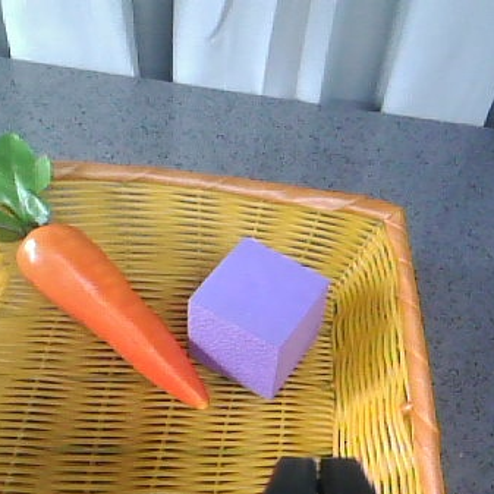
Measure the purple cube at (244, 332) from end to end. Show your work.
Real size: about 7.9 cm
Edges: (222, 374), (286, 257)
Apparent size = sqrt((286 - 222)^2 + (374 - 257)^2) = 133 px
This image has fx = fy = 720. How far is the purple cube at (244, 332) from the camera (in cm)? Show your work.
Distance from the camera = focal length * real size / apparent size = 720 * 7.9 / 133 = 42.8 cm
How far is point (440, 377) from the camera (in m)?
0.480
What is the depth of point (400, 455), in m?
0.383
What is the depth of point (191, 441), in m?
0.414
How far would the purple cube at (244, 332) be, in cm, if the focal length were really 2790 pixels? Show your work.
Distance from the camera = focal length * real size / apparent size = 2790 * 7.9 / 133 = 165.7 cm
